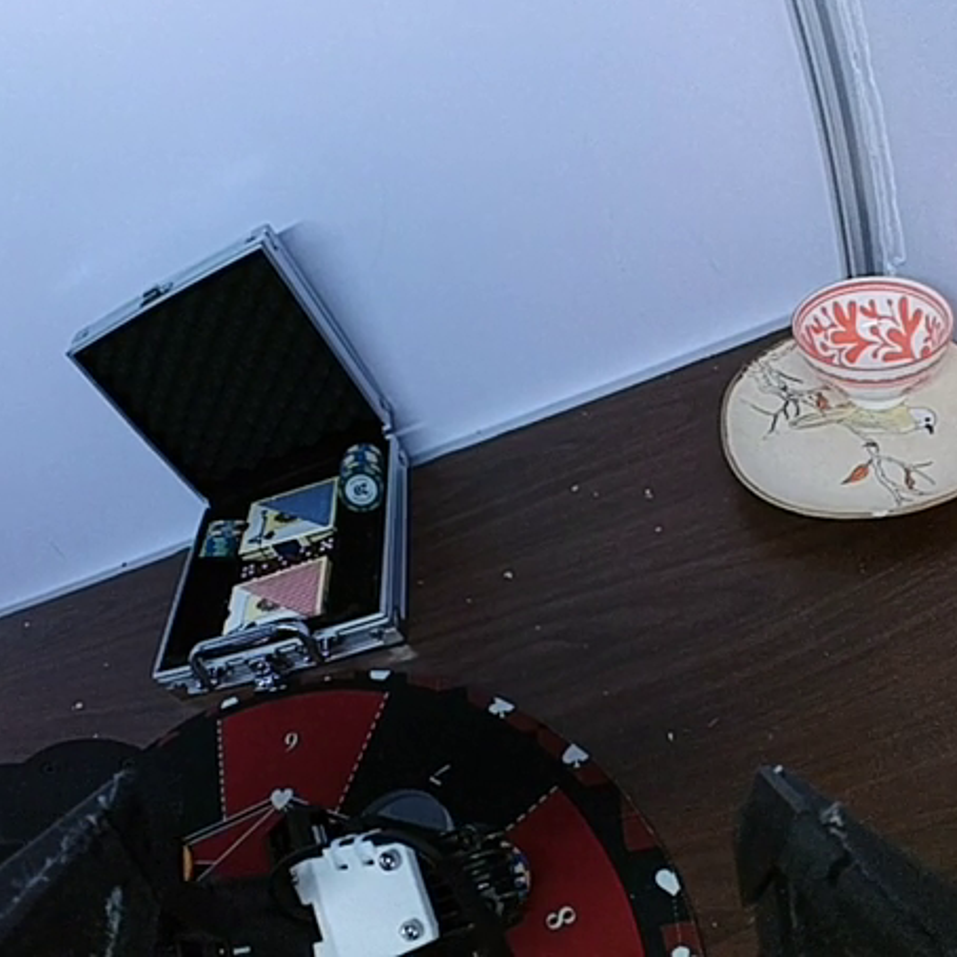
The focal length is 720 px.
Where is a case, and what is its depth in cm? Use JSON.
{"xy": [226, 361], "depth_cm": 56.2}
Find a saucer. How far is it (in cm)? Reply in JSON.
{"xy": [821, 456], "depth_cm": 42.4}
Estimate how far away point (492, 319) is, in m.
0.58
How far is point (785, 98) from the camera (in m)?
0.47
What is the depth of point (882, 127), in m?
0.43
